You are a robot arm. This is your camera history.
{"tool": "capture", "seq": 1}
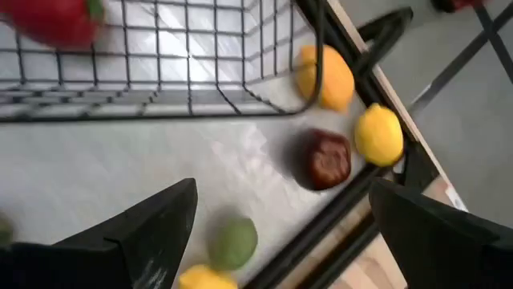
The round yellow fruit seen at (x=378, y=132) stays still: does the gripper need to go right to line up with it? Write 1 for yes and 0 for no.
1
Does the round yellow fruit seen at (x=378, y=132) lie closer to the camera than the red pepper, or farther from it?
Farther.
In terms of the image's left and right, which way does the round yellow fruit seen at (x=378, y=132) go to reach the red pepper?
Left.
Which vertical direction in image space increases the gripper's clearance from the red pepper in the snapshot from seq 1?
Down.
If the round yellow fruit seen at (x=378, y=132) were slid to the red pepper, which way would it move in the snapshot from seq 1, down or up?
Up.
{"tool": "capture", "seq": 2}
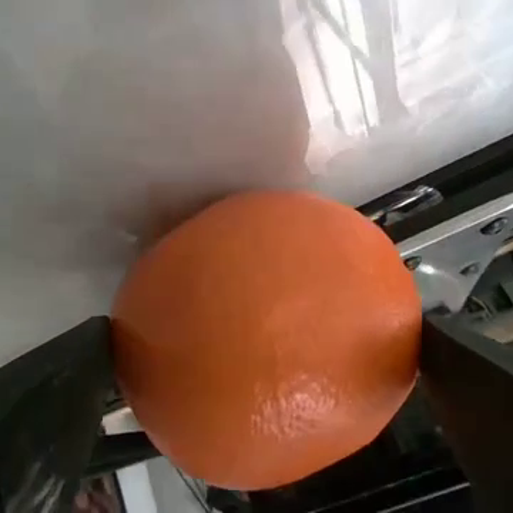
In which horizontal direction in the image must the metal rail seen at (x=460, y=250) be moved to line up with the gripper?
Left.
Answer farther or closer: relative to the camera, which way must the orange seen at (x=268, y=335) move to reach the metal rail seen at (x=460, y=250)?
Farther.
